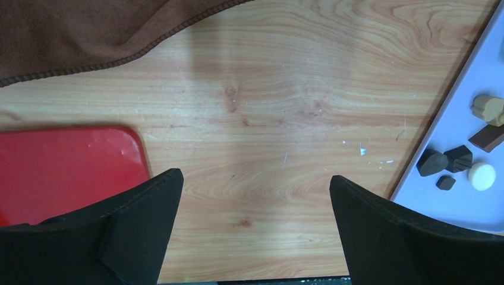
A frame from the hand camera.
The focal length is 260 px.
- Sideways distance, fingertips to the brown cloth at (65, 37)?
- Left: 0.163m.
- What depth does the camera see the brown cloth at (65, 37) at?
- 0.214m.
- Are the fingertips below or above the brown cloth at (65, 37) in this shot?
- Below.
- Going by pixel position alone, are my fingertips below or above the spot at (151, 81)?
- Below.
